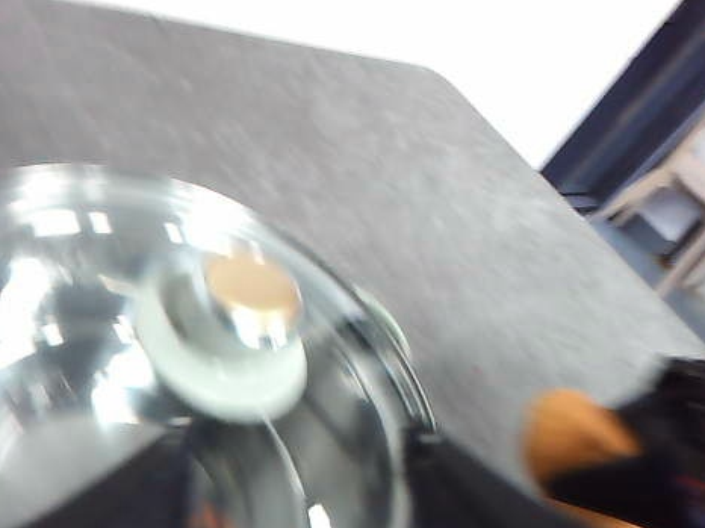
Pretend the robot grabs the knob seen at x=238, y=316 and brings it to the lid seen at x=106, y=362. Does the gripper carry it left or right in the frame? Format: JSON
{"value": "left"}
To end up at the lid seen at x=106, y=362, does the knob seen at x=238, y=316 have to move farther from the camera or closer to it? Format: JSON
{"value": "farther"}
